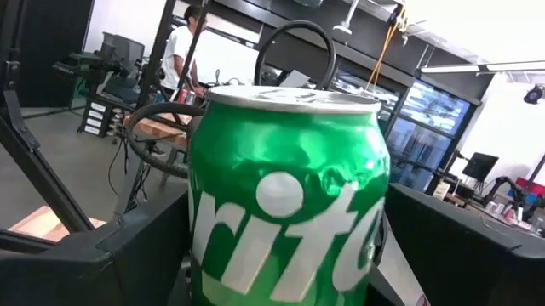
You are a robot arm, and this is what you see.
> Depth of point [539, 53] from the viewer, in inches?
131.6 in.
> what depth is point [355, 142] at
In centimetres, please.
7.0 cm.
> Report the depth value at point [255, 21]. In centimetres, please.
382.2 cm.
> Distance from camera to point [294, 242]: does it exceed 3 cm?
Yep.
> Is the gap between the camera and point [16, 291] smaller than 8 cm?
Yep.
